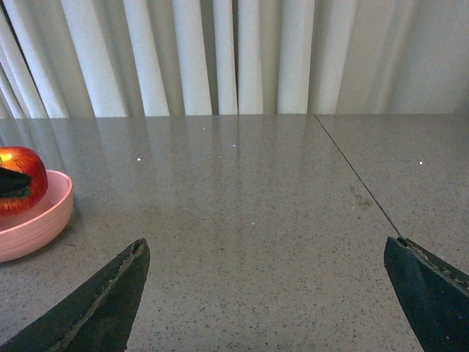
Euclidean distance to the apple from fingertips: 308 mm
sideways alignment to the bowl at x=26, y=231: 204 mm left
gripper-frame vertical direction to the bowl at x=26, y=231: down
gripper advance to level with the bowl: 134 mm
